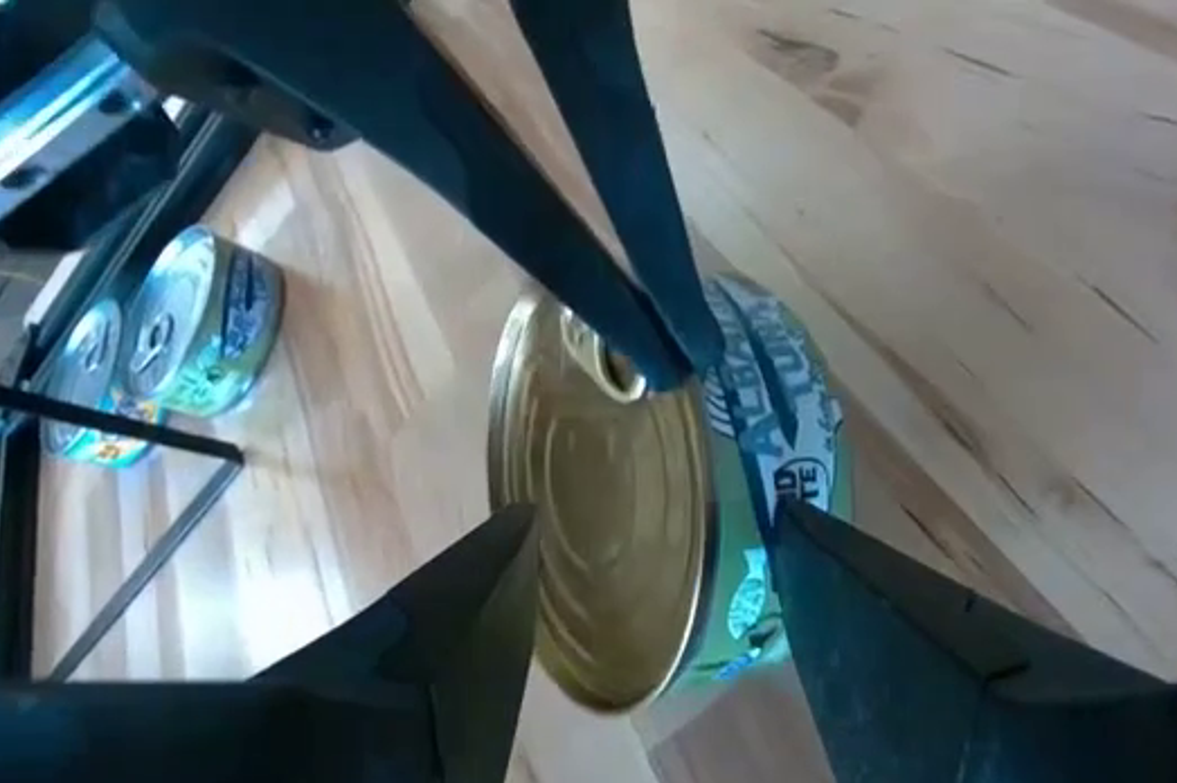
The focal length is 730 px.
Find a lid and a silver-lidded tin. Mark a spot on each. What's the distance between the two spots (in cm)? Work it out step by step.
Lid: at (172, 302), depth ≈ 34.1 cm
Silver-lidded tin: at (86, 363), depth ≈ 38.7 cm
Gap across the image ≈ 7.8 cm
Depth gap = 38.7 - 34.1 = 4.6 cm
Distance = sqrt(gap across the image^2 + depth gap^2) = sqrt(7.8^2 + 4.6^2) = 9.1 cm
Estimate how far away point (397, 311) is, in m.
0.28
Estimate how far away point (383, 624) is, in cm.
6.7
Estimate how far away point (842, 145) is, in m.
0.18
